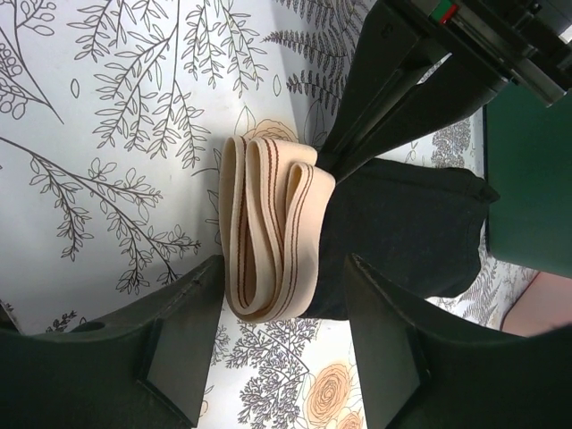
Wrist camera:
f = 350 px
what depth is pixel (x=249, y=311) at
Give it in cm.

13.8 cm.

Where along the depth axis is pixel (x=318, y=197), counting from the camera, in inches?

5.9 in.

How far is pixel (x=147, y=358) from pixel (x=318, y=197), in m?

0.097 m.

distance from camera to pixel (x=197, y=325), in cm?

10.6 cm.

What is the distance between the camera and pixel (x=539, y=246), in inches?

12.2 in.

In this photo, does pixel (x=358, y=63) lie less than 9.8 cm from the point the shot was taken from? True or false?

False.

